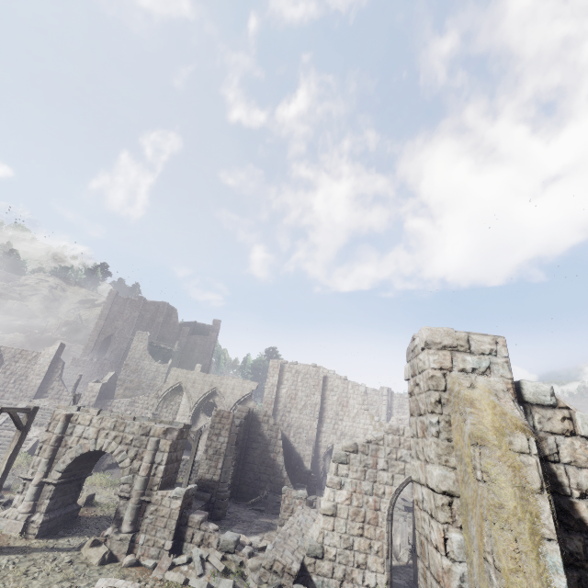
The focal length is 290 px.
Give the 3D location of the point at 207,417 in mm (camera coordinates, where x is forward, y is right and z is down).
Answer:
(32594, -9625, 13700)

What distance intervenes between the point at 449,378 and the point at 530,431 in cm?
127

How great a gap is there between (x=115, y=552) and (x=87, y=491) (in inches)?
373

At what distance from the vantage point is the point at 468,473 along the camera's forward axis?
13.3ft

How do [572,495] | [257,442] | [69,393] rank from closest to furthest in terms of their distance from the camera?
[572,495] → [257,442] → [69,393]

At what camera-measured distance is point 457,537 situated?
3996 mm

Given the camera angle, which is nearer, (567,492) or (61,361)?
(567,492)

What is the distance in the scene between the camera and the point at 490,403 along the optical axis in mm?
4055

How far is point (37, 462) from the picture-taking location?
13.3 meters

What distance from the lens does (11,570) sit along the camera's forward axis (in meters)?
9.77

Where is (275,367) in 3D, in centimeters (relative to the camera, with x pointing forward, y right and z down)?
(3409, -218, 847)

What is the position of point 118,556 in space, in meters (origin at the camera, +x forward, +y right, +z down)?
(11.62, -6.95, 10.36)

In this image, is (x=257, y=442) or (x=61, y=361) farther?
(x=61, y=361)

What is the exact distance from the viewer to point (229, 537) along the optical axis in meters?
11.9

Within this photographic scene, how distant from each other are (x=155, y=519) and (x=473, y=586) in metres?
12.8

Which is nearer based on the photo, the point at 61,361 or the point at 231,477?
the point at 231,477

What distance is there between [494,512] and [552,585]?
749mm

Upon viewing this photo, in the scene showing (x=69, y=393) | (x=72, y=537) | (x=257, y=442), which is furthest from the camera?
(x=69, y=393)

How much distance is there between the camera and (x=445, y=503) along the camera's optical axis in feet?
13.7

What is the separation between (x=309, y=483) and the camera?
80.4 ft

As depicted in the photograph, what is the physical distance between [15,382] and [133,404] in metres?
11.6

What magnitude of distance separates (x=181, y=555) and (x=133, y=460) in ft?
14.1

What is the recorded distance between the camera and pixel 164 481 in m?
13.4
